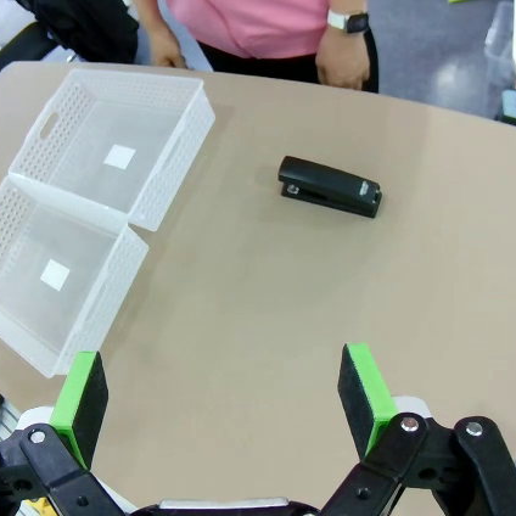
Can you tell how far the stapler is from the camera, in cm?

46.8

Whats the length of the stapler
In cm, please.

11.8

